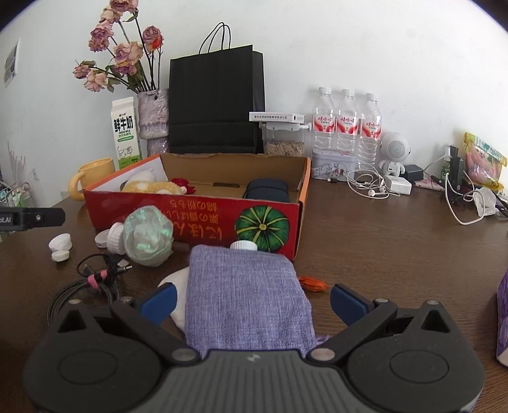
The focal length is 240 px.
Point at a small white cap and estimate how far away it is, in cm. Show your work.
Position in the image: (244, 244)
Edges: (231, 244), (257, 245)
Size in pixels = √((257 − 231)² + (245 − 244)²) = 26 px
Actual size ≈ 2.8 cm
Depth = focal length × actual size / size in pixels = 240 × 2.8 / 26 = 25.8 cm
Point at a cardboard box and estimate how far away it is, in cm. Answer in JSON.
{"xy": [216, 215], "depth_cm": 25.5}
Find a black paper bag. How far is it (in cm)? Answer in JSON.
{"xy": [216, 88], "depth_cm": 51.5}
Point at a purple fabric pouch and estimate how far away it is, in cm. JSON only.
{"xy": [247, 300], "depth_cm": 17.2}
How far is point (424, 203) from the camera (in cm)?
42.1
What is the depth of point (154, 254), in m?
0.231
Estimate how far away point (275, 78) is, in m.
0.560
